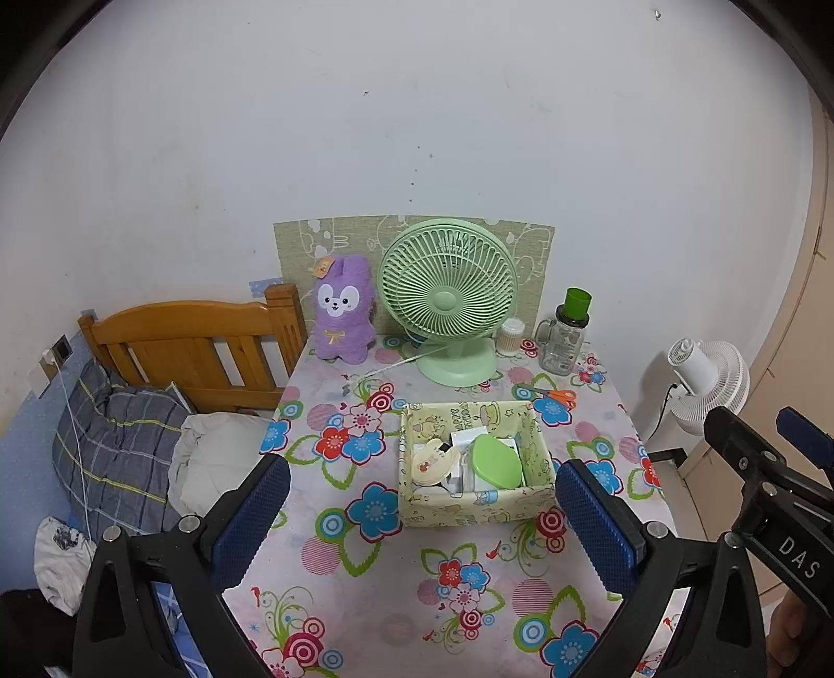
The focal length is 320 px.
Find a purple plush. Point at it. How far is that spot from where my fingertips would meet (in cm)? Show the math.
Where the fingertips would meet: pixel (420, 448), depth ~ 13.1 cm
Purple plush: pixel (343, 295), depth ~ 61.3 cm
Forward = object depth - fingertip depth = 61.3 - 13.1 = 48.2 cm
Right of the fingertips ~ -15.4 cm
Down from the fingertips ~ -17.2 cm
Straight-line distance = sqrt(forward**2 + right**2 + down**2) = sqrt(48.2**2 + (-15.4)**2 + (-17.2)**2) = 53.4 cm
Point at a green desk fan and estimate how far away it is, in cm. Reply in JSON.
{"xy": [447, 278], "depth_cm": 43.5}
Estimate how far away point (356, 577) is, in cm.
34.5
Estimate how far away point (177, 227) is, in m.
0.55
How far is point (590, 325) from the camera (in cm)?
74.1
